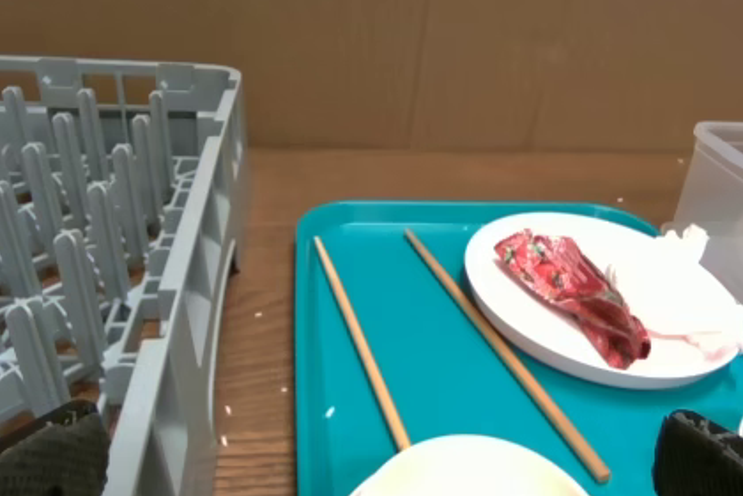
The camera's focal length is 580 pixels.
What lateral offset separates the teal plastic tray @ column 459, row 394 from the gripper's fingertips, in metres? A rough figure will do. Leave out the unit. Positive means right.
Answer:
0.04
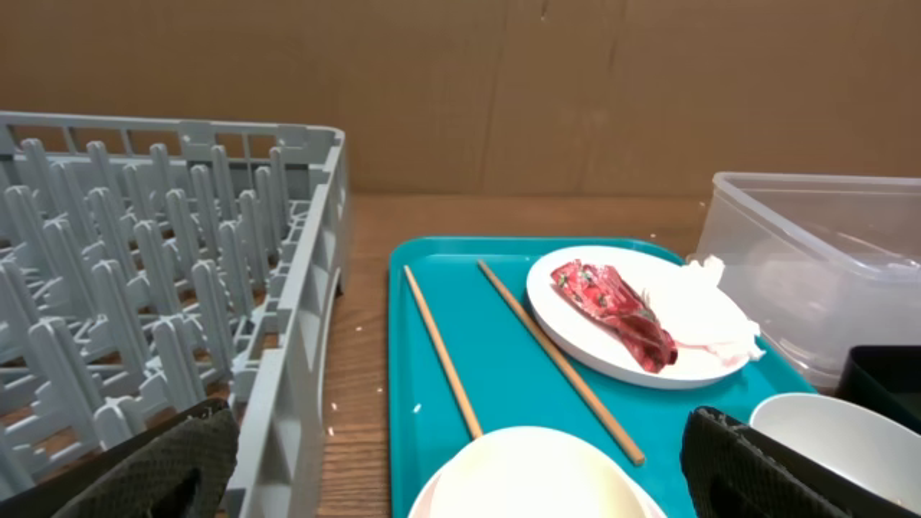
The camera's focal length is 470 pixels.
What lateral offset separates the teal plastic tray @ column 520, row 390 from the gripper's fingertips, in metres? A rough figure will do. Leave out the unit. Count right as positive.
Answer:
0.04
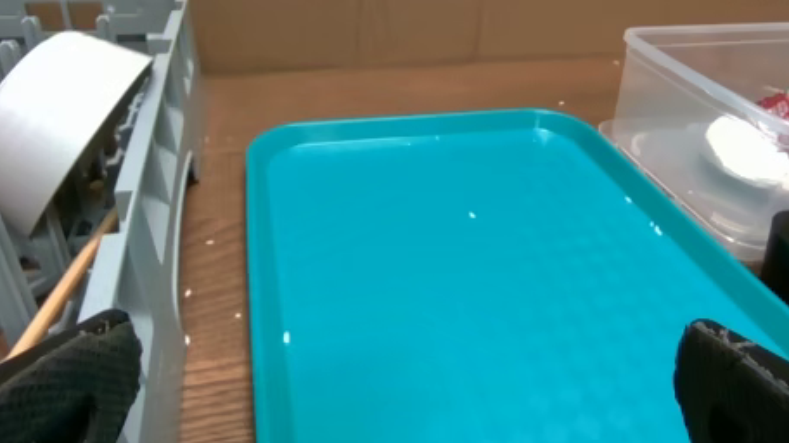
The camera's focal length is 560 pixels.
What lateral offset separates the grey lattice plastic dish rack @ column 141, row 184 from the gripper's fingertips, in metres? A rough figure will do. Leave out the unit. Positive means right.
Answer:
-0.12
